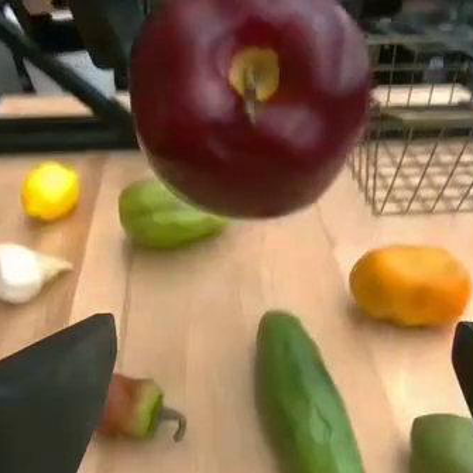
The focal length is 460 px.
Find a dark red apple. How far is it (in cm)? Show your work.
Pixel: (249, 76)
Endpoints: (132, 108), (367, 108)
Apparent size = 367 - 132 = 235 px
True size ≈ 6.3 cm
Distance = focal length · true size / apparent size = 460 · 6.3 / 235 = 12.3 cm
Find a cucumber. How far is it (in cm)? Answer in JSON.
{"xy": [305, 421], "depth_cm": 26.6}
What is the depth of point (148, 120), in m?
0.12
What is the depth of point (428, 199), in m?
0.51
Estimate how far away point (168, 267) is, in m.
0.42
